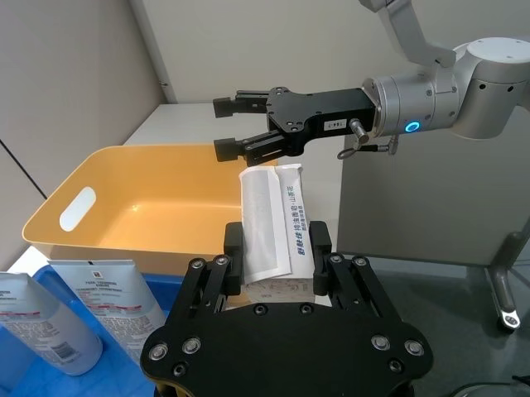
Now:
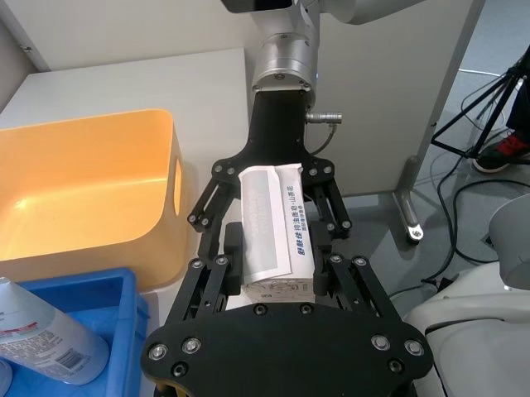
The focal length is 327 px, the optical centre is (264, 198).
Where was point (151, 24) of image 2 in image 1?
[267, 72]
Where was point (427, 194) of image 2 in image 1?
[529, 279]
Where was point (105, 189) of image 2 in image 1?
[204, 208]
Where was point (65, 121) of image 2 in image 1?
[187, 145]
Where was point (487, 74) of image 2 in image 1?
out of view
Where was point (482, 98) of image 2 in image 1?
out of view
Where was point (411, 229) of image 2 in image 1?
[504, 314]
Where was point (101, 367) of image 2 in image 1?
hidden
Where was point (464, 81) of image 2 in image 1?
out of view
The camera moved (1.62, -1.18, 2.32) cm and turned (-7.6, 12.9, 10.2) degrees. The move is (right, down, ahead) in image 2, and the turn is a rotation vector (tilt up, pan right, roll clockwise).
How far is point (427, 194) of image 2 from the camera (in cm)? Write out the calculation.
Match in image 1: (529, 279)
Lens distortion: small
Without the rotation = (529, 279) rotated by (7.6, -12.9, -10.2) degrees = (427, 192)
Parallax in y = 192 - 194 = -2 px, too small to triangulate
Estimated depth: about 138.2 cm
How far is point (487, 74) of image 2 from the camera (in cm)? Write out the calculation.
Match in image 1: out of view, so can't triangulate
Estimated depth: about 187.5 cm
